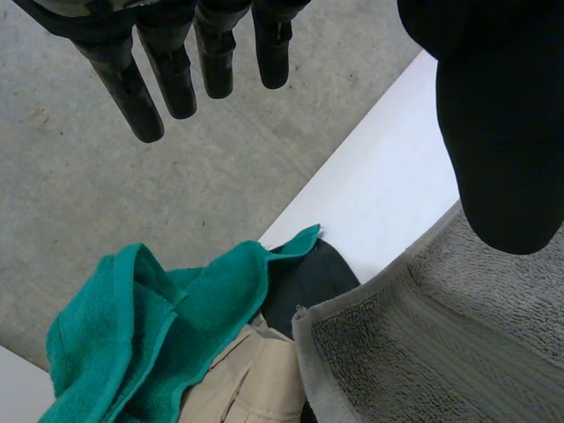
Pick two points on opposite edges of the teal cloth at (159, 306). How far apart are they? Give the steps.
Physical span ≈ 14.4 cm
Edges: (100, 260), (218, 353)
Span in pixels = √((218 - 100)² + (353 - 260)²) = 150 px
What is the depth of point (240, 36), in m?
0.636
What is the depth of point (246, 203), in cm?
66.7
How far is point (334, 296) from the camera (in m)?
0.316
